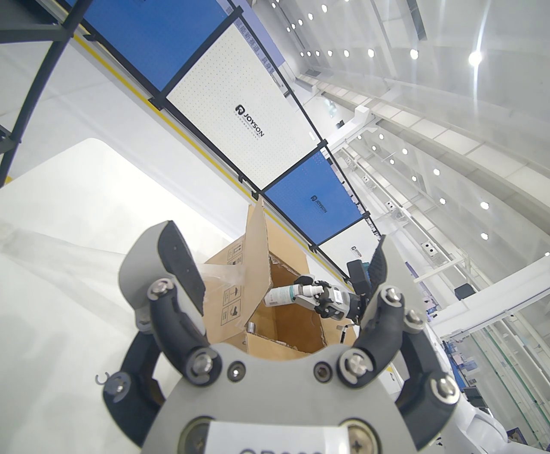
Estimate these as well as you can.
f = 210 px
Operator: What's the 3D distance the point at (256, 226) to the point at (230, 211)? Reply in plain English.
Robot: Just about 1.76 m.
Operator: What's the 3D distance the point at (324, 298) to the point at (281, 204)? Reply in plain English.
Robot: Just about 2.58 m.
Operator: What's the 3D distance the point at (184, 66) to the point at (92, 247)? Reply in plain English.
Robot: Just about 2.21 m.
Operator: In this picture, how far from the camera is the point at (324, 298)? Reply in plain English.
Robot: Looks like 0.44 m.
